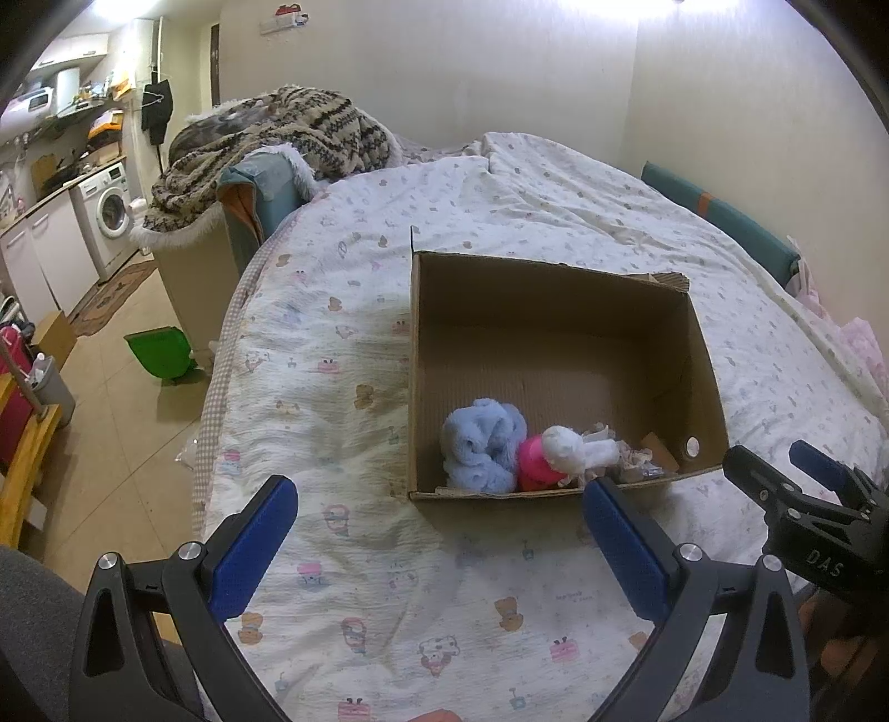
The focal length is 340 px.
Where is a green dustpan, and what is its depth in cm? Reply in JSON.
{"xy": [159, 350], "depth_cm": 81.3}
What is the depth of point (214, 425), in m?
0.32
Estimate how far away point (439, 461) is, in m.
0.29
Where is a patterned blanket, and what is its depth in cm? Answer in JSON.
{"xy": [278, 139], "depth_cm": 48.7}
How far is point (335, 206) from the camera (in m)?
0.55
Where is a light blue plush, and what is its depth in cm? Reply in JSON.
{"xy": [484, 447], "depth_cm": 23.9}
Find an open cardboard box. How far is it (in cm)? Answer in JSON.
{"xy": [556, 311], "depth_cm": 32.8}
